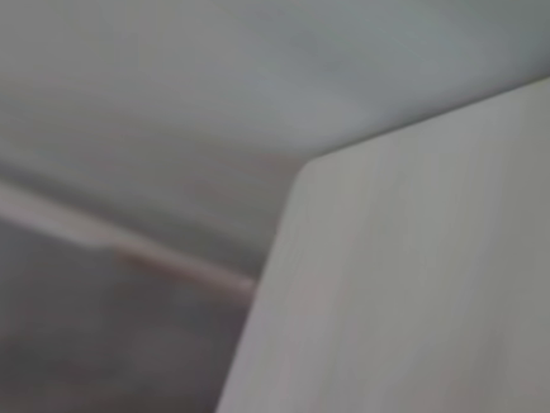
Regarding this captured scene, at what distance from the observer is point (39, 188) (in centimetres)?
125.6

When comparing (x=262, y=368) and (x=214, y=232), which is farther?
(x=214, y=232)

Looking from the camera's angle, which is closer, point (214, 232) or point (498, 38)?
point (498, 38)

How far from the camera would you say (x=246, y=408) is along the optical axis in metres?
0.72

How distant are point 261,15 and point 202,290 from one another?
0.89 m

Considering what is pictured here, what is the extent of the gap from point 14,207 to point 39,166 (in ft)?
0.49

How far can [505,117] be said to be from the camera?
20.65 inches

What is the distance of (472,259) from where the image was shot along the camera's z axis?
49.5cm

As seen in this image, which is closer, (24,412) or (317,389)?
(317,389)

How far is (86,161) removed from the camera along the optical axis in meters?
1.04

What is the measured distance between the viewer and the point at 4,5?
0.69 m

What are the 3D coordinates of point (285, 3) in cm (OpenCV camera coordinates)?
(0.8, -14.7, 55.9)

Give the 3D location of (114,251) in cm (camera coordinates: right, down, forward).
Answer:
(-28.0, 7.9, 134.5)

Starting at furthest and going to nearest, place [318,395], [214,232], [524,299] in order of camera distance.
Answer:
[214,232], [318,395], [524,299]

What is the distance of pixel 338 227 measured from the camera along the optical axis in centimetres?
68.7

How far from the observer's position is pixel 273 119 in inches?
29.80

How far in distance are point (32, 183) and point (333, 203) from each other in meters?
0.69

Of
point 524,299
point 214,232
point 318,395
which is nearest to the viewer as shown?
point 524,299

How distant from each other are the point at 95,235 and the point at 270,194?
46.8cm

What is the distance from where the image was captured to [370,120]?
2.288 feet

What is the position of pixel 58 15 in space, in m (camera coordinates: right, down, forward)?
(-0.189, -0.167, 0.681)

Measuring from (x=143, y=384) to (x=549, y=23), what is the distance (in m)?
1.12

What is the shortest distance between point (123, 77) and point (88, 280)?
657mm
